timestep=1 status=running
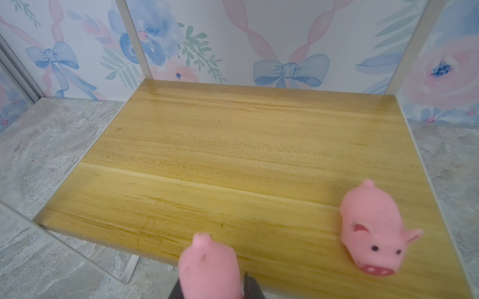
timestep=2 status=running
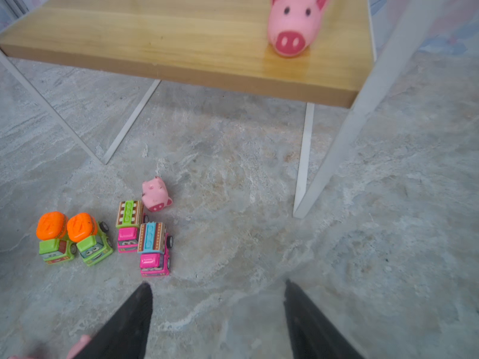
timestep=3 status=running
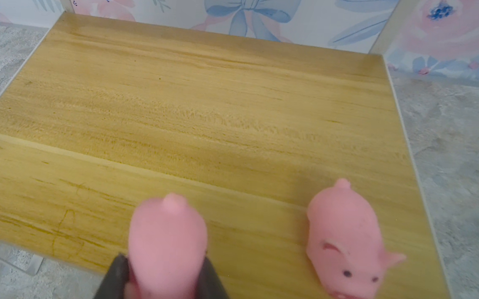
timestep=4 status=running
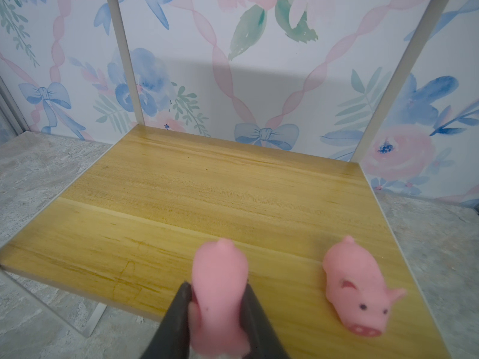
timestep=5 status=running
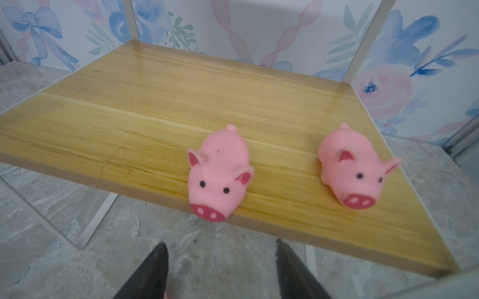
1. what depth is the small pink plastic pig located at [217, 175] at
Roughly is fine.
~9 cm.
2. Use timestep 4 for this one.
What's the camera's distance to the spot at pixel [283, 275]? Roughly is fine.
~14 cm.
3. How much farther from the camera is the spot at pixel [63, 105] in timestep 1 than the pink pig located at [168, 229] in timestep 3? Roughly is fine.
45 cm.
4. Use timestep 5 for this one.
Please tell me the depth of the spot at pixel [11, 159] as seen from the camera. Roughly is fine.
~10 cm.
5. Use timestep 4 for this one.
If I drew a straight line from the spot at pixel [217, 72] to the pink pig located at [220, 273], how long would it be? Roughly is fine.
~40 cm.
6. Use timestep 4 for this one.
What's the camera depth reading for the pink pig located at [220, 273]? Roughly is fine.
~9 cm.
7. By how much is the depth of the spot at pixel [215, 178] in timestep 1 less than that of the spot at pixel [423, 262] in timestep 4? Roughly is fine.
20 cm.
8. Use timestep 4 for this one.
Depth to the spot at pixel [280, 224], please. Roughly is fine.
~18 cm.
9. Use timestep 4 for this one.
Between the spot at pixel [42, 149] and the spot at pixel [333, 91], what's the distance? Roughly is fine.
~68 cm.
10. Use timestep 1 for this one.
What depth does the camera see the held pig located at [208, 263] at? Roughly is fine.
~8 cm.
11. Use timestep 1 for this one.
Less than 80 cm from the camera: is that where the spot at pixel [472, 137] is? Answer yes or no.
Yes.
